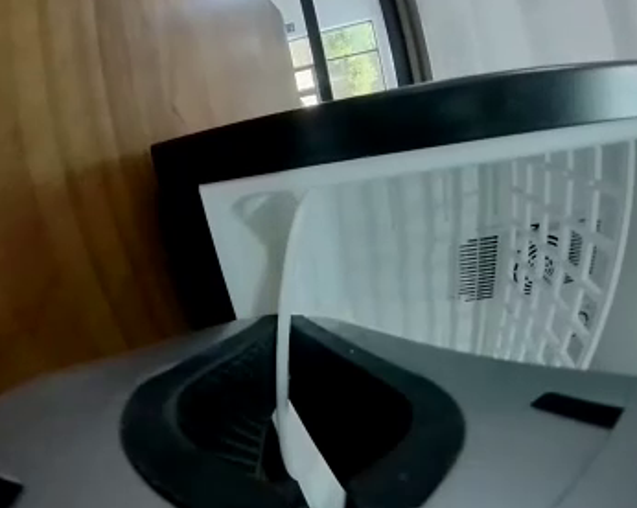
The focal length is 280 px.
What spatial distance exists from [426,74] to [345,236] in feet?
1.291

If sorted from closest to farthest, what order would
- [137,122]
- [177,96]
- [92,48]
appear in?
[92,48] → [137,122] → [177,96]

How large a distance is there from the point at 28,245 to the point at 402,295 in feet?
1.113

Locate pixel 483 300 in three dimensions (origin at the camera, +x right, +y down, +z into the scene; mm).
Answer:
(199, 63, 327)

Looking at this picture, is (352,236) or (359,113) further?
(352,236)

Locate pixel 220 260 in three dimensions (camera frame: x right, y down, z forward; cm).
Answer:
(-4.3, 0.4, 12.0)

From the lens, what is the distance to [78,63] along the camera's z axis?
2.82 inches

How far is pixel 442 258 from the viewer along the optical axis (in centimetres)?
31.0

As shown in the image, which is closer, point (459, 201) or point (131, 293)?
point (131, 293)

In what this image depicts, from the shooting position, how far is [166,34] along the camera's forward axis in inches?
4.75

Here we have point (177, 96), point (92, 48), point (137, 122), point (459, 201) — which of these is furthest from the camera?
point (459, 201)

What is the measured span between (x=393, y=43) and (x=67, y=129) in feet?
1.849

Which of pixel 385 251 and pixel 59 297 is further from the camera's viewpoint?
pixel 385 251

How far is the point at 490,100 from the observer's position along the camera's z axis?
0.073m

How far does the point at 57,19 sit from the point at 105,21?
0.029 metres

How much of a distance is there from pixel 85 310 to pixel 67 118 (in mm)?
77

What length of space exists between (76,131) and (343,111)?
0.105 metres

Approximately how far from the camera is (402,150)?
8.3 cm

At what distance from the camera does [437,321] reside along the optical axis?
353mm

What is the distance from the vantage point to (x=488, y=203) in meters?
0.269

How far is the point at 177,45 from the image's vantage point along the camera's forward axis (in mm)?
132

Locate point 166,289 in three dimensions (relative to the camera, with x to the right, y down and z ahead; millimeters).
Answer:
(-78, 22, 135)

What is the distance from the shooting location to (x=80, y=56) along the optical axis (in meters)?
0.071
